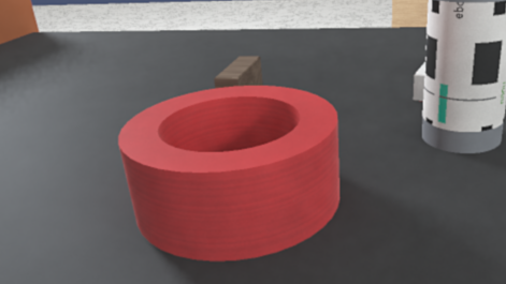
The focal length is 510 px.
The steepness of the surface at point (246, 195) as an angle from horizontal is 90 deg.
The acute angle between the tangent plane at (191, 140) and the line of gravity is 0 deg.
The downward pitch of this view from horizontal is 25 deg.
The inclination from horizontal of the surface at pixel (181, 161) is 0 deg.
